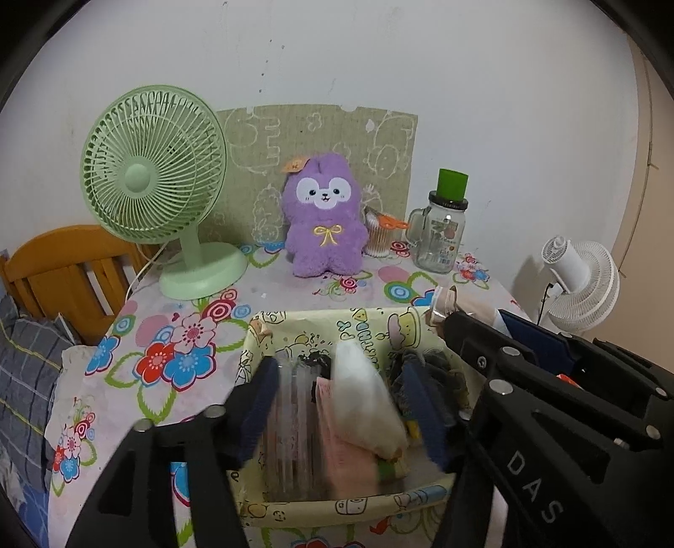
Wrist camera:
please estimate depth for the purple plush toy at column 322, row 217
around 39.4 cm

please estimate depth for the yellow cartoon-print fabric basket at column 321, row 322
around 21.0 cm

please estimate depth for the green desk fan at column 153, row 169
around 20.9 cm

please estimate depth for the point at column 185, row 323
around 32.2 cm

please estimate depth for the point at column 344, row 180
around 41.5 cm

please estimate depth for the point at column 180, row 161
around 22.2 cm

